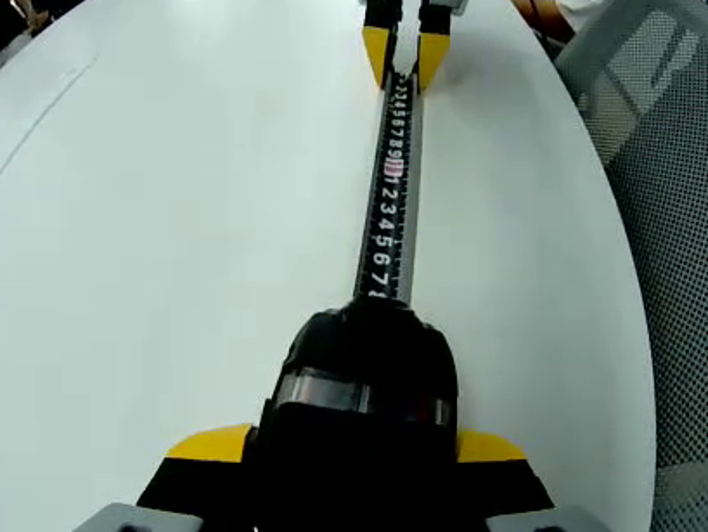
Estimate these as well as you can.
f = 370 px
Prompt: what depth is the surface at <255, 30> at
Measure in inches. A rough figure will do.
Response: roughly 13 inches

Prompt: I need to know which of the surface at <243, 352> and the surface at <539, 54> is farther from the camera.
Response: the surface at <539, 54>

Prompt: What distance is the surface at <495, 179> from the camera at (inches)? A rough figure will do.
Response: roughly 8 inches

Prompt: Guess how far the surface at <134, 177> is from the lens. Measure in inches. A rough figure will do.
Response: roughly 9 inches

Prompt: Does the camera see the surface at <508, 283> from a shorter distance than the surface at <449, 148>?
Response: yes

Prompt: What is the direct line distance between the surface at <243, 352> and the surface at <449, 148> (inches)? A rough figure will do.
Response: roughly 7 inches

